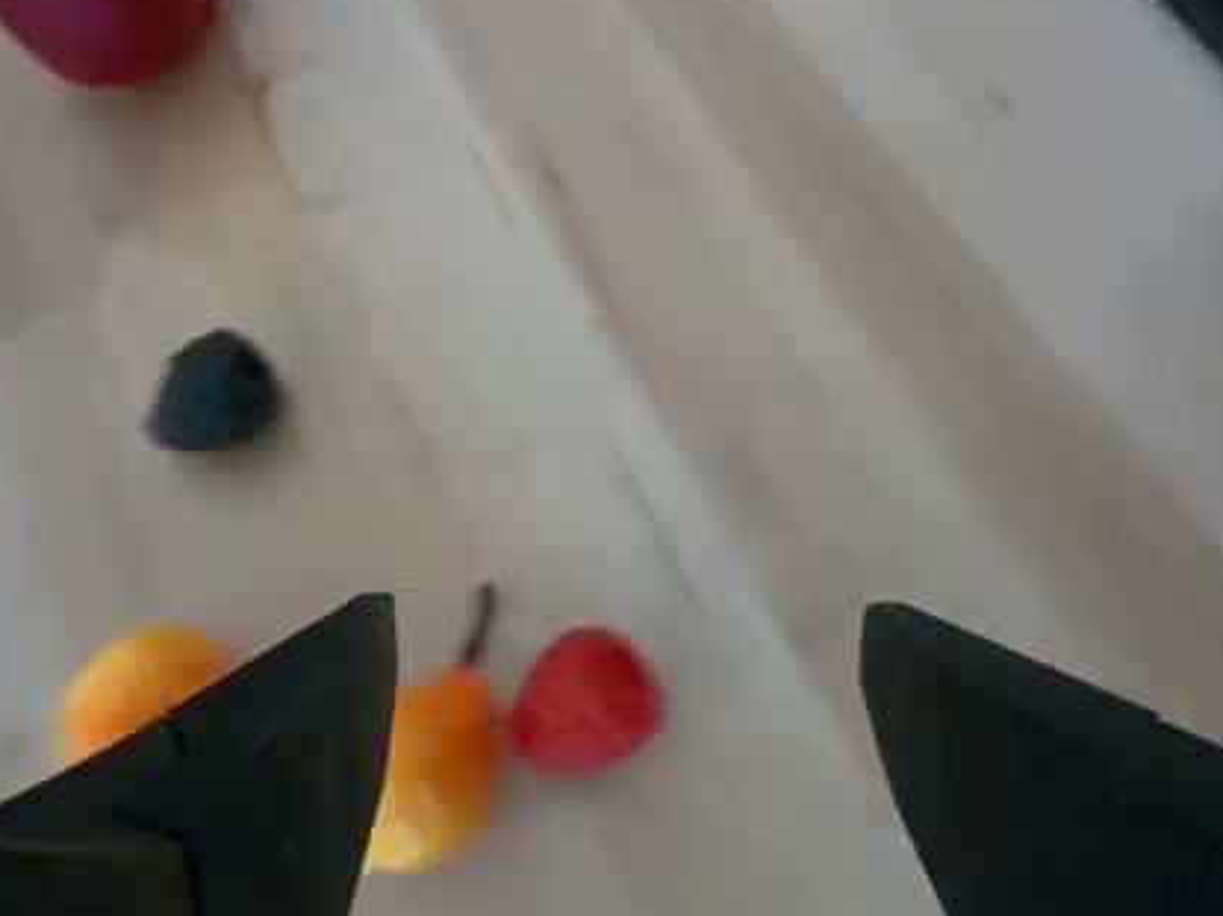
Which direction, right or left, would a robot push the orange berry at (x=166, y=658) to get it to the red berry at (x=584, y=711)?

Right.

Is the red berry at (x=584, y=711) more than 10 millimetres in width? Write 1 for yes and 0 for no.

1

